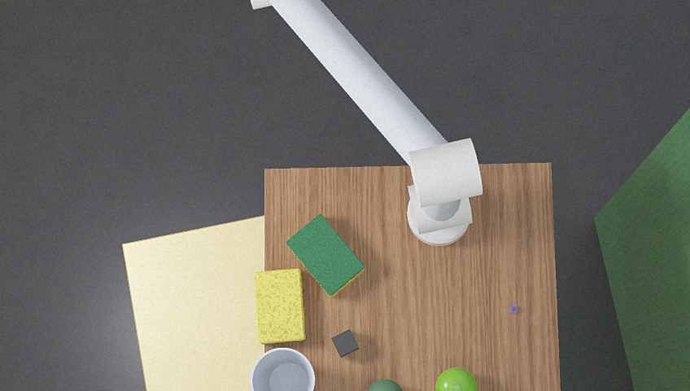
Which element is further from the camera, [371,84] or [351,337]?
[351,337]

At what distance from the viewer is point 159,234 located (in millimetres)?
2846

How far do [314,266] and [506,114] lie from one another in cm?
107.8

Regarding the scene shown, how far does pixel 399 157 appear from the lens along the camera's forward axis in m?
2.847

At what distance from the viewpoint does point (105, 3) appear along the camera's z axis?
9.666 ft

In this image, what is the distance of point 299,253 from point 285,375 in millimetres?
179

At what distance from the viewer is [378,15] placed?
9.539 ft

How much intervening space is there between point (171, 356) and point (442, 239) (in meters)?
0.438

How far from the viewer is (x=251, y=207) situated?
2.846 metres

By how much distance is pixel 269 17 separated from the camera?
2.920m

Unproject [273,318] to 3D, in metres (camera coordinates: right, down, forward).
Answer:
(-0.104, 0.179, 1.886)

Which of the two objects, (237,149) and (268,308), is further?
(237,149)

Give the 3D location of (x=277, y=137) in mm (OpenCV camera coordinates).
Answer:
(-149, -129, 2870)

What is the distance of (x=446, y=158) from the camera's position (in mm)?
1551

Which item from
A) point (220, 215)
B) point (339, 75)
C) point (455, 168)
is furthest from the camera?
point (220, 215)

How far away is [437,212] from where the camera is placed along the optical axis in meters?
1.726

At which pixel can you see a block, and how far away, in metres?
[345,343], 1.875 metres

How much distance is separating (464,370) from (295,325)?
252 mm
